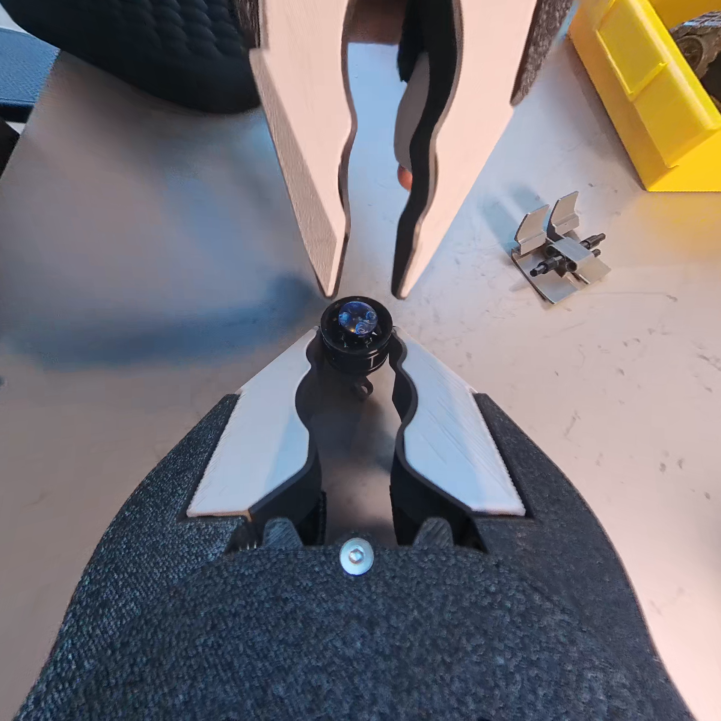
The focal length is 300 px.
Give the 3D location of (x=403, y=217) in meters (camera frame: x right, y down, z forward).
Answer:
(0.015, -0.049, 0.104)

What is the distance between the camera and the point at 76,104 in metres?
0.18

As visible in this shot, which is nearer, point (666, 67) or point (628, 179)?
point (666, 67)

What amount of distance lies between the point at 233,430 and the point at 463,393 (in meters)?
0.07

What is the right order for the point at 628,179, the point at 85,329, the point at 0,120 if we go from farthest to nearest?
1. the point at 628,179
2. the point at 0,120
3. the point at 85,329

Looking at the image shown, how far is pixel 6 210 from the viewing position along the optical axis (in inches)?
6.07

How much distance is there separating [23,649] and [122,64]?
0.950 ft

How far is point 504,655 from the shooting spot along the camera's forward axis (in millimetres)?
41

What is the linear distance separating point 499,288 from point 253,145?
6.97 inches

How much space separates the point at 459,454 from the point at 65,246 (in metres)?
0.21

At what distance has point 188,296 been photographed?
0.15 metres

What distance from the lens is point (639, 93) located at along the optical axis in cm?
21.1

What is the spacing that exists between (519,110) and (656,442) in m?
0.26

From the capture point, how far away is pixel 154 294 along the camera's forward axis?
15.3cm

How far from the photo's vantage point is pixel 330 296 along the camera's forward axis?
0.362ft

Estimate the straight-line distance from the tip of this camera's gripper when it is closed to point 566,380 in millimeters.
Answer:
122

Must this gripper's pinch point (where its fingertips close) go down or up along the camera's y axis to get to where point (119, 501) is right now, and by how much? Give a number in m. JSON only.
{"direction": "down", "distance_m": 0.073}

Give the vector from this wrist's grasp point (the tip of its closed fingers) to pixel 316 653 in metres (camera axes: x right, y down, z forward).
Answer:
(-0.006, 0.054, -0.111)

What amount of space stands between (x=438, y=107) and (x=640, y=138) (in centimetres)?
25.2

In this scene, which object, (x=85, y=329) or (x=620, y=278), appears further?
(x=620, y=278)

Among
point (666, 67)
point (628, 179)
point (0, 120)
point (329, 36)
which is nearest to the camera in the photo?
point (329, 36)

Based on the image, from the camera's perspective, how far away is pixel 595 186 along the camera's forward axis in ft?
0.74

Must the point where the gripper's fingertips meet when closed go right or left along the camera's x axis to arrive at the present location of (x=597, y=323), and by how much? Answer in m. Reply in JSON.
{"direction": "right", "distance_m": 0.147}

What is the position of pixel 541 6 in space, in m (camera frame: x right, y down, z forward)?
(0.046, -0.089, 0.076)

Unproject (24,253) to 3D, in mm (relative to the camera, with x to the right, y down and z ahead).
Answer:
(-165, -53, 149)

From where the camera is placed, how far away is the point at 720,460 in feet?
0.56

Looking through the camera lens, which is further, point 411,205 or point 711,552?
point 711,552
